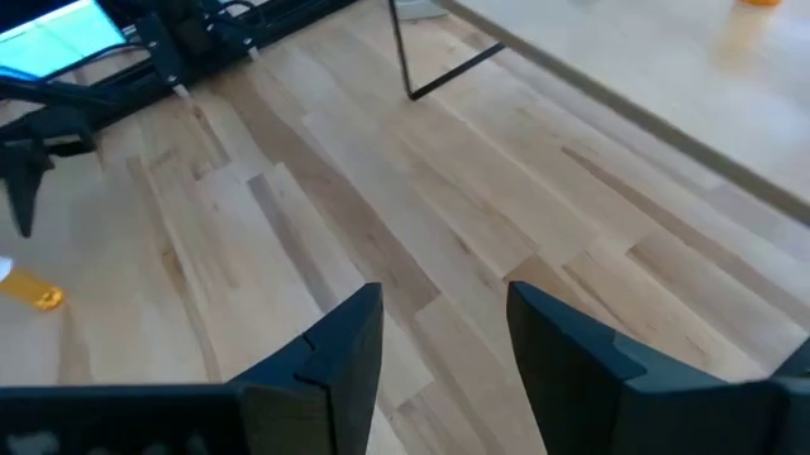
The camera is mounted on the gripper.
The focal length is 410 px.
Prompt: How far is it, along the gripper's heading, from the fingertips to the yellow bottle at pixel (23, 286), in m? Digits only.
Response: 0.213

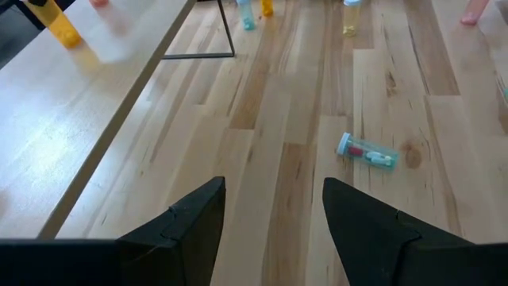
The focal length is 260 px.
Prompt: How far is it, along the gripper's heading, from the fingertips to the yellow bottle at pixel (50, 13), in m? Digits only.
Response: 0.206

